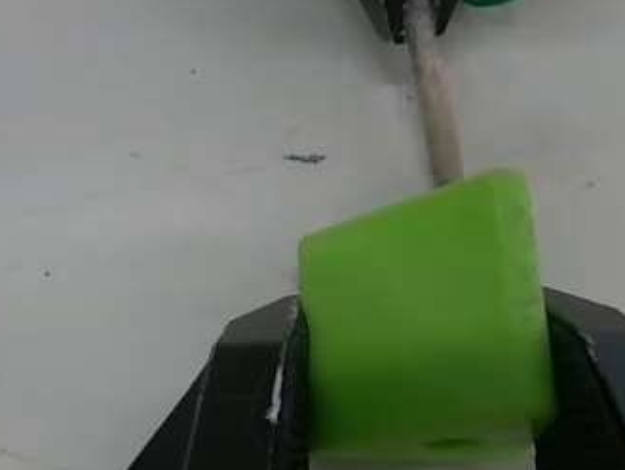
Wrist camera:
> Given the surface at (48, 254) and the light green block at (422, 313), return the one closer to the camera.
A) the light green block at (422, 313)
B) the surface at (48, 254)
A)
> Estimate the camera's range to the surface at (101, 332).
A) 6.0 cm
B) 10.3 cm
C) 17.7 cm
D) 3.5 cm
B)
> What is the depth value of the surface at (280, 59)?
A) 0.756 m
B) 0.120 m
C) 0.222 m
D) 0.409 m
B)
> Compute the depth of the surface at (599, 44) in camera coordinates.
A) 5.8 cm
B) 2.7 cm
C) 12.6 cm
C)
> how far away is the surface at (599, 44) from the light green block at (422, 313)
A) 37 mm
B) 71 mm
B)
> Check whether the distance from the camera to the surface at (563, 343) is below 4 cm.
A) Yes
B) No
B)
